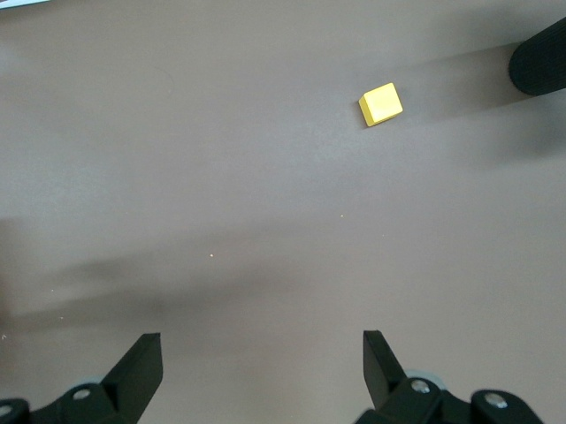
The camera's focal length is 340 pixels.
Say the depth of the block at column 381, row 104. Roughly 54.6cm.
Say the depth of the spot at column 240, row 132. Roughly 60.0cm.
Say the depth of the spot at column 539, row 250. Roughly 60.9cm.
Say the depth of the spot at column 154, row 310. Roughly 64.1cm.
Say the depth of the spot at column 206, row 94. Roughly 59.5cm.
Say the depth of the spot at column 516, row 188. Roughly 59.8cm.
